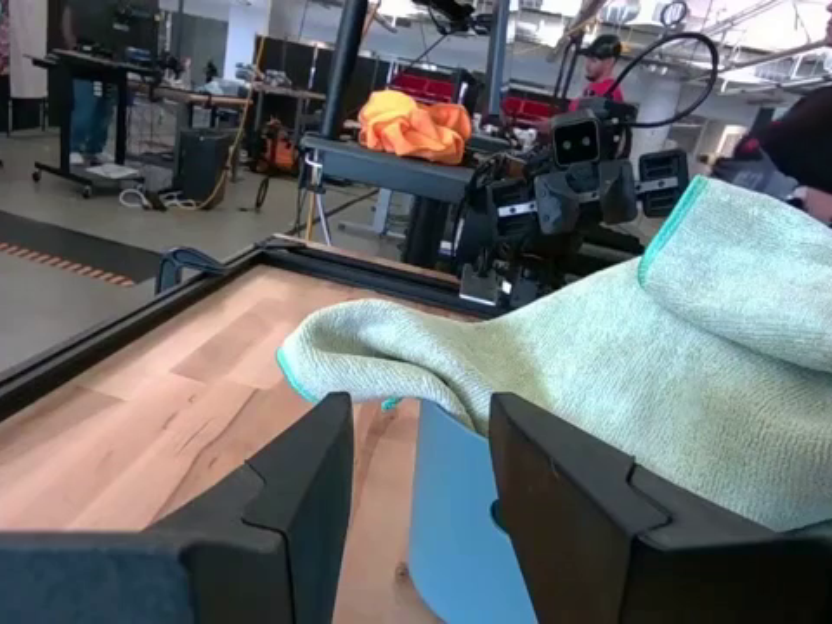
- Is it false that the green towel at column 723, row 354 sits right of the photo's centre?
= no
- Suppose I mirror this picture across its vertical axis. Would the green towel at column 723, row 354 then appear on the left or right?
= left
